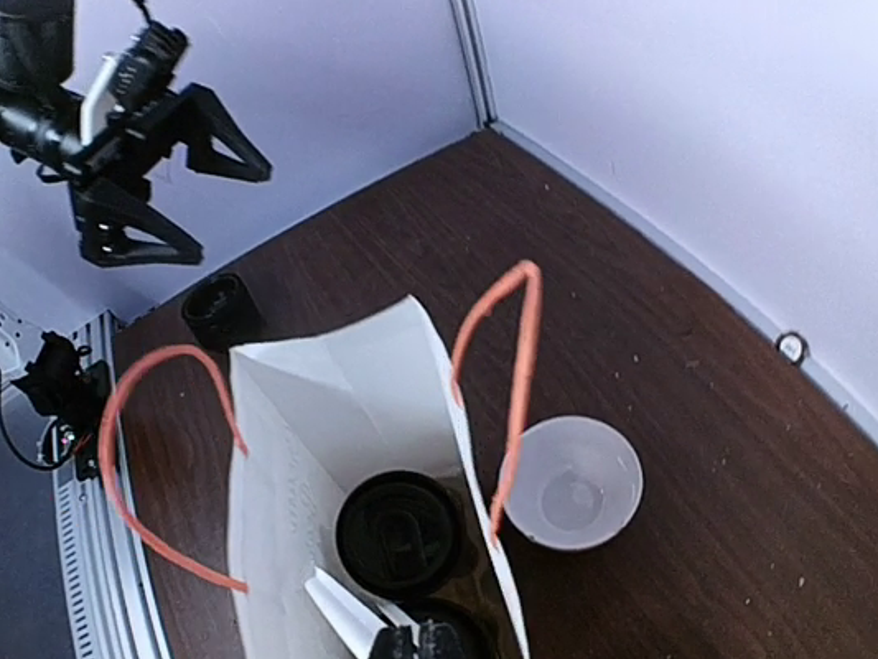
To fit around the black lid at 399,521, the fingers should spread 0.08 meters.
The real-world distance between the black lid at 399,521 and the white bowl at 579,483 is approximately 0.20 meters.
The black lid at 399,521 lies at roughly 0.35 meters from the camera.
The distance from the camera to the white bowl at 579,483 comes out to 0.48 meters.
